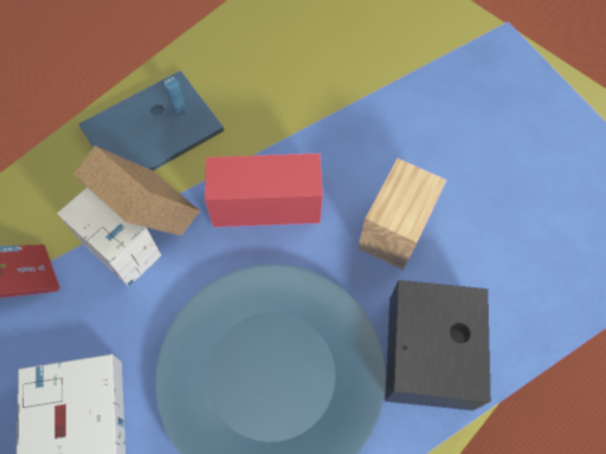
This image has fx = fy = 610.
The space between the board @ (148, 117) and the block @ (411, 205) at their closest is 0.19 meters.
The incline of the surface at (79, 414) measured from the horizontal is 0 deg.
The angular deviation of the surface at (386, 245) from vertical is 0 deg.
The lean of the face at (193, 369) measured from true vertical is 69 deg.
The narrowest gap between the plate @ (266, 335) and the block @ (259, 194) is 0.05 meters.
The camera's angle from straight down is 24 deg.
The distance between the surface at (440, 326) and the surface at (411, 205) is 0.11 meters.
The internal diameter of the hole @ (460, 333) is 0.02 meters.
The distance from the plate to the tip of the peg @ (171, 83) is 0.05 meters.
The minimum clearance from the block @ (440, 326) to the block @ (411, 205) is 0.03 meters.
